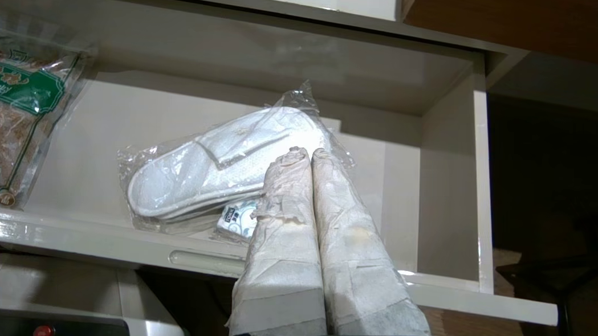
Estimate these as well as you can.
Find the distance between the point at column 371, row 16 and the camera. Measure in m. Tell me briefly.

Close to 0.394 meters.

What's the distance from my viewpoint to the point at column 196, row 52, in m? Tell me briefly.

Maybe 0.497 meters.

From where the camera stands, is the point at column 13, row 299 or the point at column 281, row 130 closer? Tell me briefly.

The nearer one is the point at column 281, row 130.

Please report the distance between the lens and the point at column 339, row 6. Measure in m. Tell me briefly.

Close to 0.394 meters.

